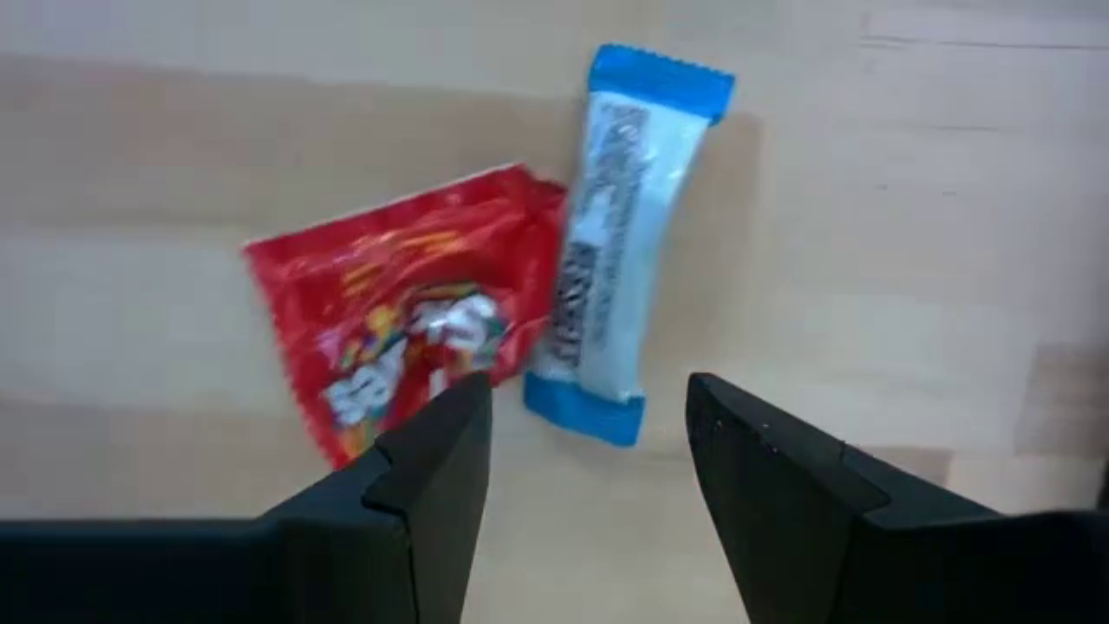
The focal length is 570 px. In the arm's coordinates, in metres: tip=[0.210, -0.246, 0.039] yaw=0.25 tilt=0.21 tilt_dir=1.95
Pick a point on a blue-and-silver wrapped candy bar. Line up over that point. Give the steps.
Blue-and-silver wrapped candy bar: at (621, 262)
Where the gripper would land: (599, 368)
Offset right in the picture ≈ 0.004 m
Offset up in the picture ≈ 0.026 m
Picture right, in the arm's axes = (cos(yaw), sin(yaw)) = (cos(0.25), sin(0.25)) = (0.969, 0.247)
Picture up, in the arm's axes = (-sin(yaw), cos(yaw)) = (-0.247, 0.969)
Move = offset right × picture right + offset up × picture up = 0.004 × (0.969, 0.247) + 0.026 × (-0.247, 0.969) = (-0.003, 0.026) m
Target = tip + move = (0.210, -0.246) + (-0.003, 0.026) = (0.207, -0.220) m
Distance to move = √((-0.003)² + 0.026²) = 0.026 m
Already lined up (within 0.02 m)? 0.026 ≥ 0.02, so no
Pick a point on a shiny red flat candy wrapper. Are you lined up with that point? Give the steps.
Shiny red flat candy wrapper: at (408, 321)
Where the gripper would land: (599, 368)
Offset right in the picture ≈ -0.046 m
Offset up in the picture ≈ 0.011 m
Picture right, in the arm's axes = (cos(yaw), sin(yaw)) = (cos(0.25), sin(0.25)) = (0.969, 0.247)
Picture up, in the arm's axes = (-sin(yaw), cos(yaw)) = (-0.247, 0.969)
Move = offset right × picture right + offset up × picture up = -0.046 × (0.969, 0.247) + 0.011 × (-0.247, 0.969) = (-0.047, -0.001) m
Target = tip + move = (0.210, -0.246) + (-0.047, -0.001) = (0.163, -0.247) m
Distance to move = √((-0.047)² + (-0.001)²) = 0.047 m
Lined up (within 0.02 m)? 0.047 ≥ 0.02, so no
